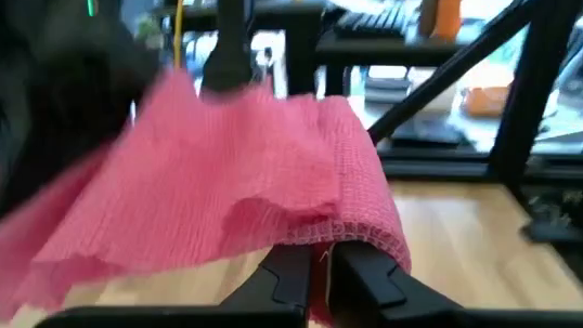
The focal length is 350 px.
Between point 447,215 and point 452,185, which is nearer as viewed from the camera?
point 447,215

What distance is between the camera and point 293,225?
0.316 ft

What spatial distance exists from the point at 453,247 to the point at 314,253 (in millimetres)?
338

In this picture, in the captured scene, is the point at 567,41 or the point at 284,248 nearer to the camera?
the point at 284,248

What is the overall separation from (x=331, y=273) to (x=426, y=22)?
83.4cm

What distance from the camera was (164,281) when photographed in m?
0.344

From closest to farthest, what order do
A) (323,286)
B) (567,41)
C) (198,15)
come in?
1. (323,286)
2. (567,41)
3. (198,15)

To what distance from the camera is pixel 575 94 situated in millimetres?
1860

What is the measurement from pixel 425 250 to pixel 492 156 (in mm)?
192

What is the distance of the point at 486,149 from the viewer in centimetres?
52.7

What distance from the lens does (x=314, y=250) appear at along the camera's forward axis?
0.087 m

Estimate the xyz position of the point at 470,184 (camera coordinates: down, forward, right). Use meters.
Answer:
(0.028, 0.480, 0.241)

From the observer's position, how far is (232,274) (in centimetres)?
35.1

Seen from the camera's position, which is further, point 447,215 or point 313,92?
point 313,92

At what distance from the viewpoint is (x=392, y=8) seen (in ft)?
2.982

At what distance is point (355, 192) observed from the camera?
0.101 metres

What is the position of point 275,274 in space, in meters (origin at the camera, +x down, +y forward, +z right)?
(0.022, 0.070, -0.003)

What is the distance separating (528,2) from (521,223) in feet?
0.781

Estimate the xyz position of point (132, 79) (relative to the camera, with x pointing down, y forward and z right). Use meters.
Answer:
(-0.037, 0.153, -0.070)

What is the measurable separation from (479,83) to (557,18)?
2356mm

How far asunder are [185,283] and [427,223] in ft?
0.910

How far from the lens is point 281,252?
8.2 cm

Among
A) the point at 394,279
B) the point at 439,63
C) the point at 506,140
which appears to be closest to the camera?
the point at 394,279
